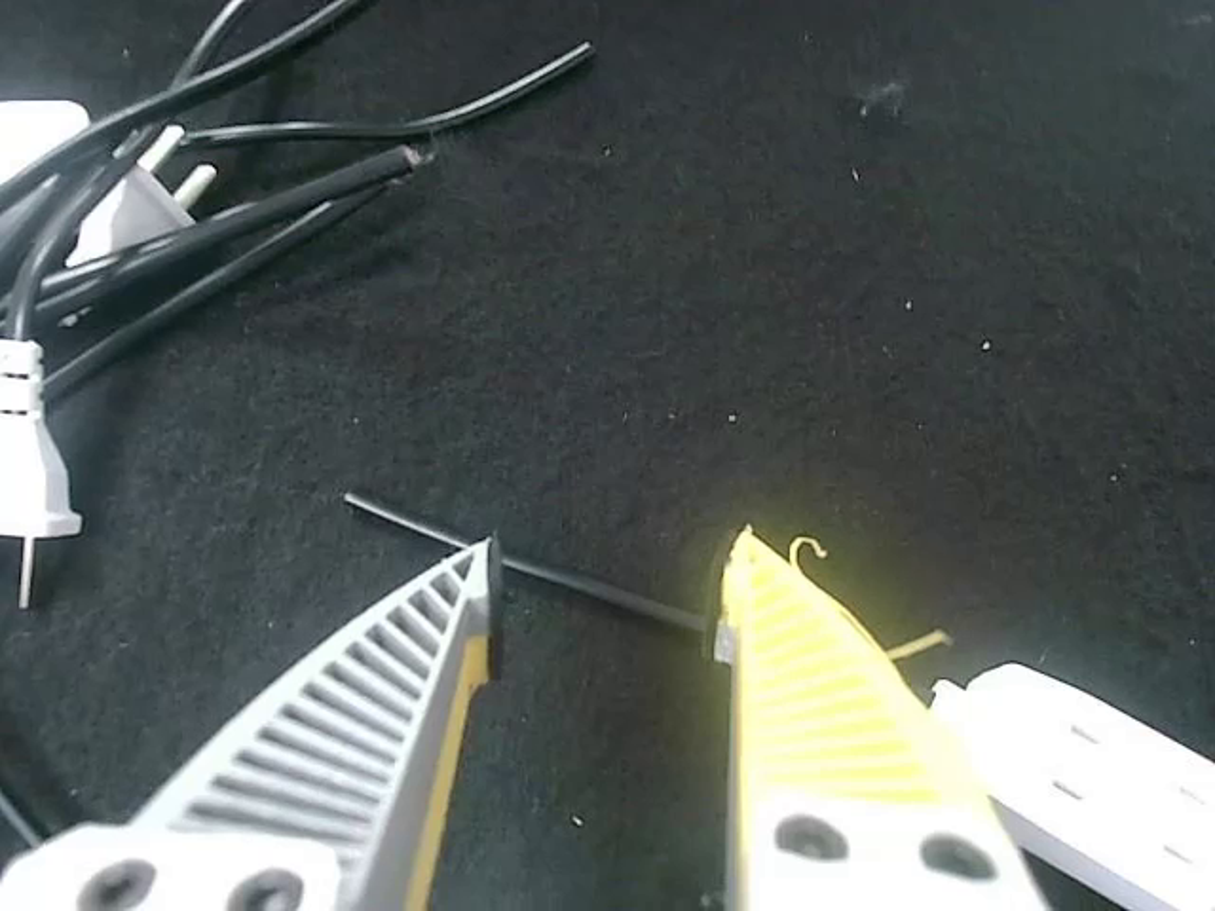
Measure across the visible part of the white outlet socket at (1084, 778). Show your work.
True size ≈ 3.2 cm
Endpoints: (1041, 857), (1120, 712)
Size in pixels = √((1120 − 1041)² + (857 − 712)²) = 165 px
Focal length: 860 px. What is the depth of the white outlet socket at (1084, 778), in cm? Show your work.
Depth = focal length × true size ÷ size in pixels = 860 × 3.2 ÷ 165 = 16.7 cm
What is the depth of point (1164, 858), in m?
0.156
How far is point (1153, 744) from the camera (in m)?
0.167
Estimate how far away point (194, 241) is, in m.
0.197
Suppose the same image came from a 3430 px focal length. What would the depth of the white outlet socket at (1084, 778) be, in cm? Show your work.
Depth = focal length × true size ÷ size in pixels = 3430 × 3.2 ÷ 165 = 66.5 cm
